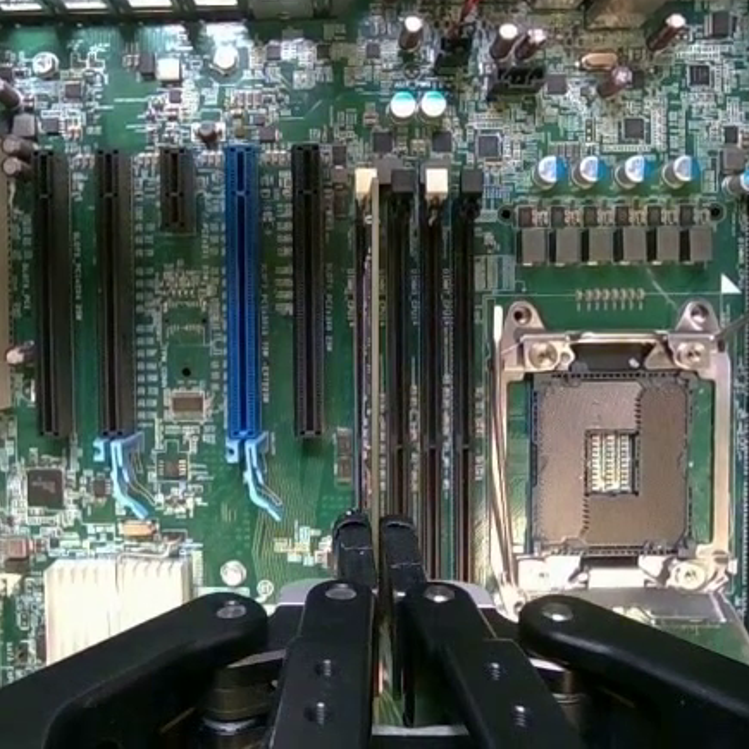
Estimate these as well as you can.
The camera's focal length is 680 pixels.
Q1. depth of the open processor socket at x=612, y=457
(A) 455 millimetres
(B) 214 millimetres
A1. (B)

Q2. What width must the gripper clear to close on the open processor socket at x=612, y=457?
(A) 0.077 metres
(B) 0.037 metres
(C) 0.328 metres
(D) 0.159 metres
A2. (A)

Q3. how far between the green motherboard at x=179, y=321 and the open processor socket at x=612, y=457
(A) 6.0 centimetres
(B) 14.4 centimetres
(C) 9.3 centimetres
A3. (B)

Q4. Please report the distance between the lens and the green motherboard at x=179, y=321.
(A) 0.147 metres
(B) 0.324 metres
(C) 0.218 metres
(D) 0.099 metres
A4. (C)

